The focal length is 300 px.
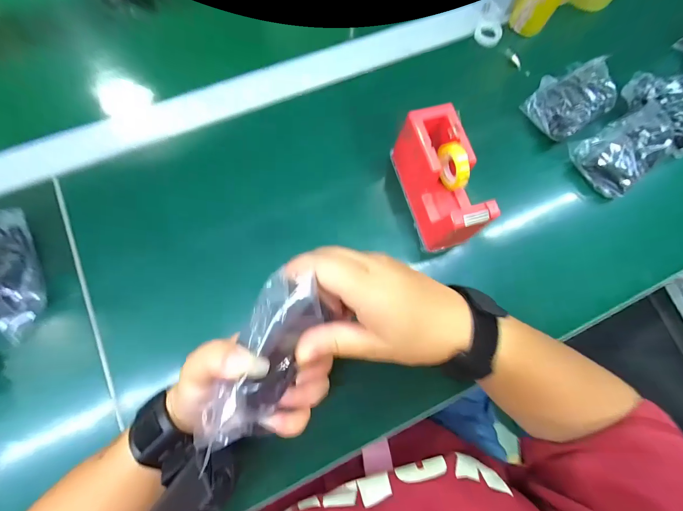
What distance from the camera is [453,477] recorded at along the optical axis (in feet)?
0.739

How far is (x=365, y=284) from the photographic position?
0.593ft

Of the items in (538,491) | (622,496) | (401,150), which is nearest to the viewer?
(622,496)

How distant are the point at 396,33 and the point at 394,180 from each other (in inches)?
9.11

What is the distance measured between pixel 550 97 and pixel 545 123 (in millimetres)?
30

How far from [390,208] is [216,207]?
0.231m

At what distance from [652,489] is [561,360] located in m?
0.090

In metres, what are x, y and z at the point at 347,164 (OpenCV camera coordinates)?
(0.008, -0.119, 0.397)

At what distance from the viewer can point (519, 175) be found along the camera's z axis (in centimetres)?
44.5

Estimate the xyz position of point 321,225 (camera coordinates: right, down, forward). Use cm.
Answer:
(-2.7, -4.1, 40.6)

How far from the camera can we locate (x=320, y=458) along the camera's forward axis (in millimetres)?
335

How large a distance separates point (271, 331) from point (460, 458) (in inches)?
8.01

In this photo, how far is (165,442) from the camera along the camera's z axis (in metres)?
0.210

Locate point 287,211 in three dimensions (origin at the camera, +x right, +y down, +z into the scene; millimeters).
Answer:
(-74, -60, 415)

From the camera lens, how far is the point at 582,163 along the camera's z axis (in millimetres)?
365

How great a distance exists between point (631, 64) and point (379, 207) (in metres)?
0.503

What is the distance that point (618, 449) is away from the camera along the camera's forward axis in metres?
0.196

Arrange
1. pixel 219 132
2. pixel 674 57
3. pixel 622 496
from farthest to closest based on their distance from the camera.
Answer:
pixel 674 57 → pixel 219 132 → pixel 622 496

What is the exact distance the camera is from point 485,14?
17.49 inches

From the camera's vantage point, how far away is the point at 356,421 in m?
0.354

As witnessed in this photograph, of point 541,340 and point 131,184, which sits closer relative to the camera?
point 541,340

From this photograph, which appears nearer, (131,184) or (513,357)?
(513,357)

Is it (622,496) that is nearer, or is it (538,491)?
(622,496)
